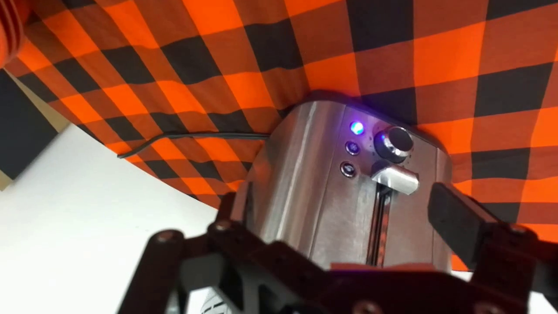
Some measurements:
distance camera to the checked worktop at x=501, y=96 (cm) = 22
depth of the shiny toaster at x=291, y=174 (cm) = 20
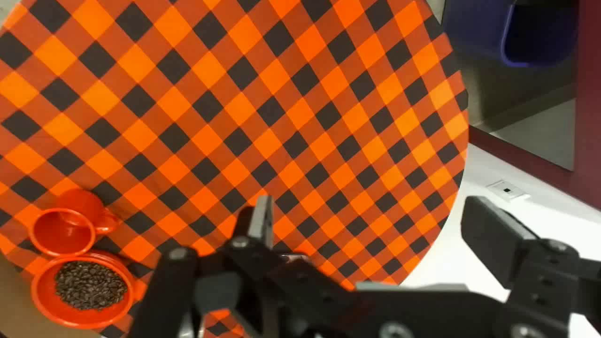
distance camera to pixel x=519, y=260 (cm) = 12
depth of pixel x=396, y=324 (cm) = 8
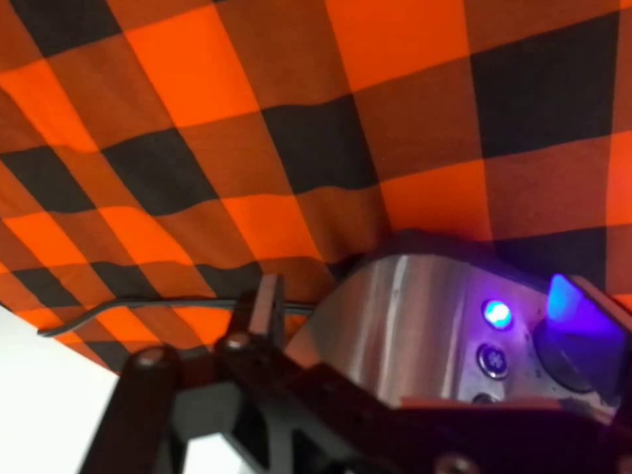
distance camera to the dark round knob at x=553, y=362 (cm) = 15
depth of pixel x=200, y=395 (cm) = 11
